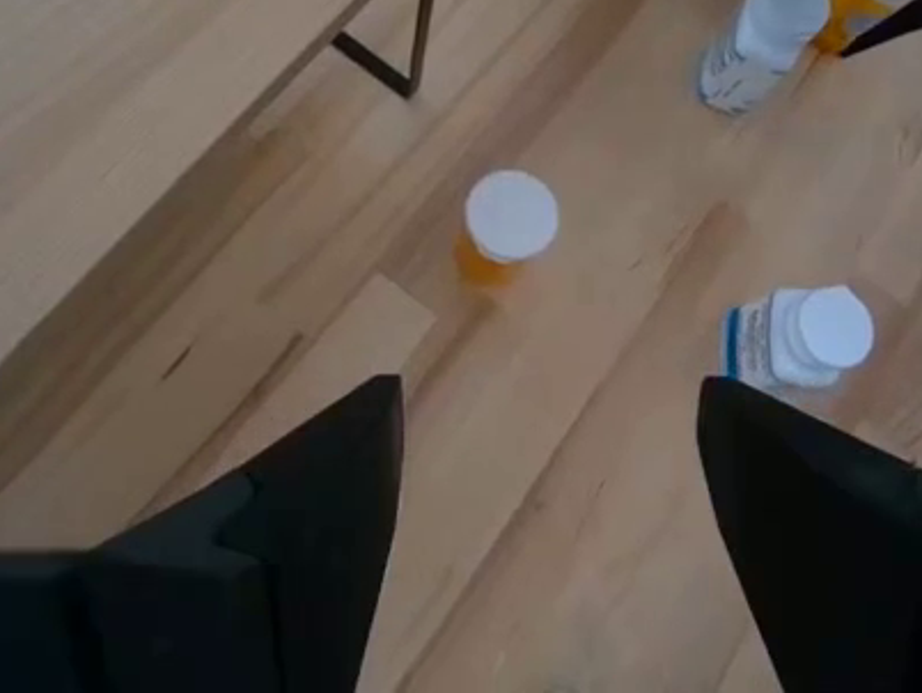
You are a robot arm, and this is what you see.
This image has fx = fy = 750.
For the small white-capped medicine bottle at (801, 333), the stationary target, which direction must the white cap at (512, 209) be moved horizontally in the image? right
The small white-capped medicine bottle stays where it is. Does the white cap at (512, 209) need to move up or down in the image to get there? down
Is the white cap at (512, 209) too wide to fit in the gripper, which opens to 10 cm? nope
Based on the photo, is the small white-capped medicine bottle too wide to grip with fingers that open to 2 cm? yep
